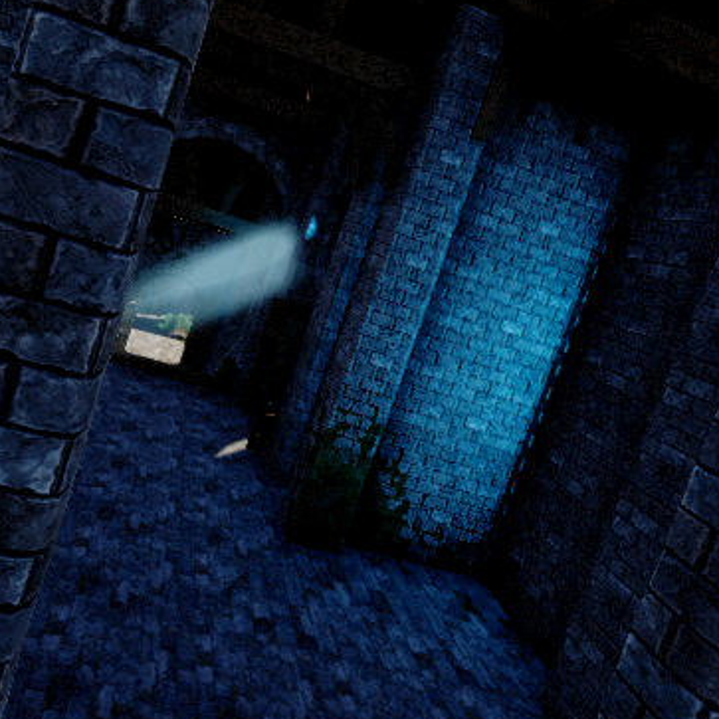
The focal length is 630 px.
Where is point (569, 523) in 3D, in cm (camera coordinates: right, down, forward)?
(270, 210, 939)

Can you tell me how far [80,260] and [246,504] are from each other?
882cm

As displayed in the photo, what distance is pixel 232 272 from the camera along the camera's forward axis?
86.0ft

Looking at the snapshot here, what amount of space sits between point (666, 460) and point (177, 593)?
5.54 metres

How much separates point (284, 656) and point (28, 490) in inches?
234

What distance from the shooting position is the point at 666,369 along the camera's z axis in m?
8.44

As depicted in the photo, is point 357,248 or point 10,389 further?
point 357,248

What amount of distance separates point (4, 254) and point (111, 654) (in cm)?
558

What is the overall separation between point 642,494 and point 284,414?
5937 mm

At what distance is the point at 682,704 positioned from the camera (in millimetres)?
2961

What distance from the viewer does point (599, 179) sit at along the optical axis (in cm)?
962

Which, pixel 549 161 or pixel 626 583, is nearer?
pixel 626 583

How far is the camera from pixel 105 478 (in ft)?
30.1

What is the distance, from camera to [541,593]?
9580mm

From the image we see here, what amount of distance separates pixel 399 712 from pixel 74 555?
387 cm

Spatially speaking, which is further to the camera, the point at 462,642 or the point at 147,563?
the point at 462,642

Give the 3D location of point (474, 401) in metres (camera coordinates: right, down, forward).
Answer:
(1.64, 0.55, 10.06)

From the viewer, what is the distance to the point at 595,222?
9.79m

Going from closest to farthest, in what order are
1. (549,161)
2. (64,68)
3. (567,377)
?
(64,68) < (549,161) < (567,377)

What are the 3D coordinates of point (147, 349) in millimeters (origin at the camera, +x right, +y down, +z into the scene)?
(-9481, -498, 27248)

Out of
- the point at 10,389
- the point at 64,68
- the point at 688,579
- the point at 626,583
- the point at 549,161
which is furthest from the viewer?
the point at 549,161

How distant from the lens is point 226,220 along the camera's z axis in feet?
57.0

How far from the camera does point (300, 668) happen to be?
715cm
